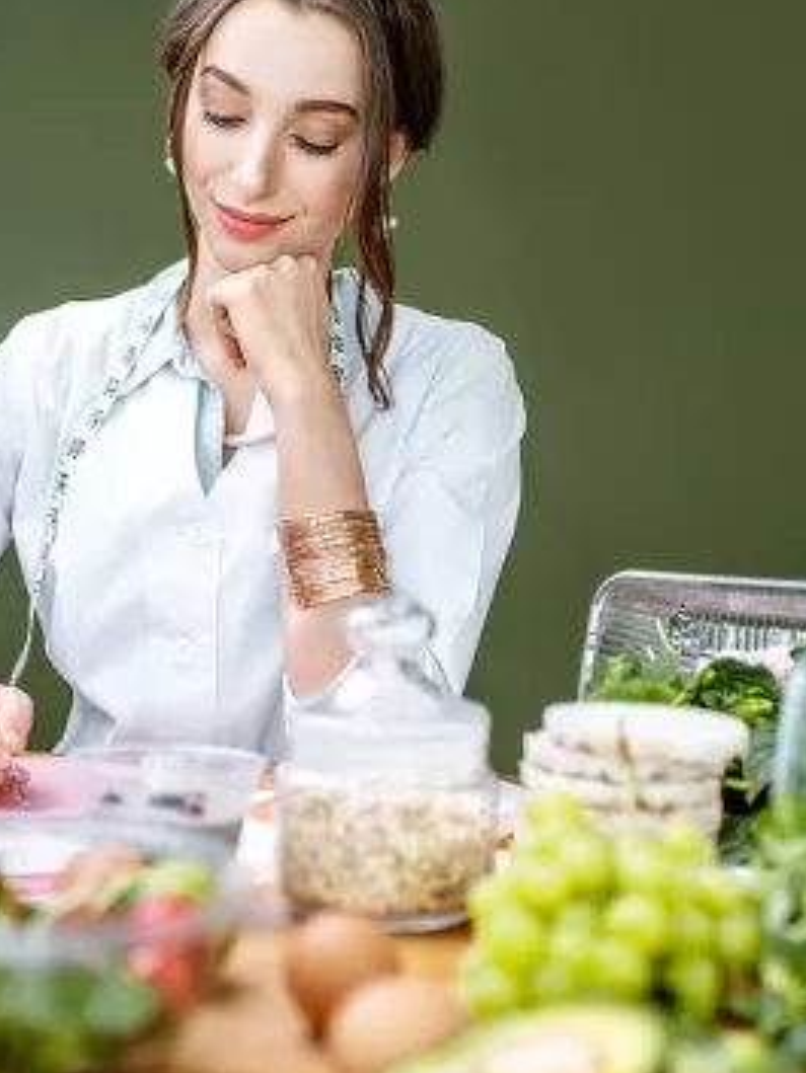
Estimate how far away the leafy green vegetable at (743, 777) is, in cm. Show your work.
Edge pixels: (728, 656), (729, 861)
Actual span ≈ 18.1 cm
Span in pixels = √((729 − 728)² + (861 − 656)²) = 205 px
Focal length ≈ 1680 px
Distance = focal length × actual span ÷ span in pixels = 1680 × 18.1 ÷ 205 = 148.3 cm
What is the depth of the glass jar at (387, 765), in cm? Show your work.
Edge pixels: (391, 595), (391, 930)
Actual span ≈ 22.1 cm
Span in pixels = 930 − 595 = 335 px
Distance = focal length × actual span ÷ span in pixels = 1680 × 22.1 ÷ 335 = 110.8 cm
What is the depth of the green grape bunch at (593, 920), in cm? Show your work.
Edge pixels: (468, 907), (760, 907)
Actual span ≈ 15.9 cm
Span in pixels = 760 − 468 = 292 px
Distance = focal length × actual span ÷ span in pixels = 1680 × 15.9 ÷ 292 = 91.5 cm
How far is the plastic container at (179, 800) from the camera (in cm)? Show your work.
Edge pixels: (69, 761), (251, 800)
Actual span ≈ 14.1 cm
Span in pixels = √((251 − 69)² + (800 − 761)²) = 186 px
Distance = focal length × actual span ÷ span in pixels = 1680 × 14.1 ÷ 186 = 127.4 cm
